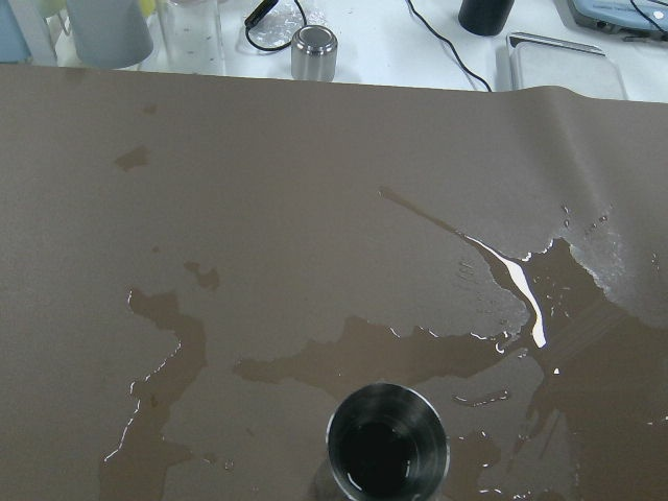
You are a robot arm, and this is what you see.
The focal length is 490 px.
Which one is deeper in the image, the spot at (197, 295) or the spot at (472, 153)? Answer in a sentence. The spot at (472, 153) lies farther out.
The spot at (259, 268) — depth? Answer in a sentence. The depth is 353 millimetres.
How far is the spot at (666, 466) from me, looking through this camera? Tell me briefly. 304 millimetres, roughly.
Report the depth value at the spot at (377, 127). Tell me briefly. Somewhere near 443 millimetres.
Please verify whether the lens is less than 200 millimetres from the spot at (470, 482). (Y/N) N
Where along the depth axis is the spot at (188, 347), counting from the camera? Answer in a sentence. It's 316 millimetres away.
